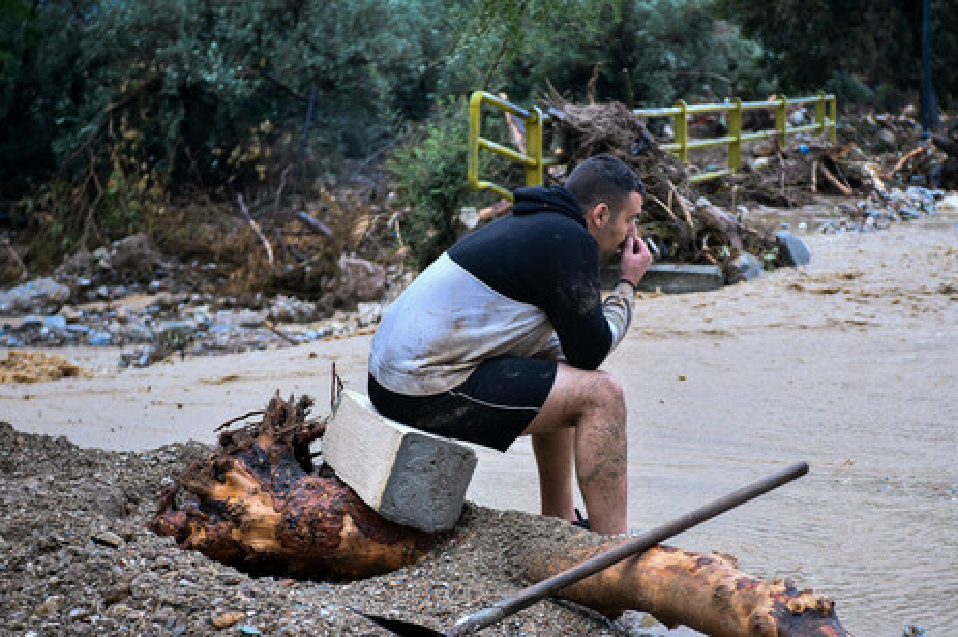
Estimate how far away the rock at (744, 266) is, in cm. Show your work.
Opposite edges: (723, 268), (764, 268)
True span ≈ 31.3 cm
Span in the image = 764 - 723 = 41 px
Focal length ≈ 1260 px
Distance = focal length × true span / span in the image = 1260 × 31.3 / 41 = 961.9 cm
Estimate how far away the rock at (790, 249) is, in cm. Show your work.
Opposite edges: (789, 231), (789, 267)
True span ≈ 28.7 cm
Span in the image = 267 - 231 = 36 px
Distance = focal length × true span / span in the image = 1260 × 28.7 / 36 = 1004.5 cm
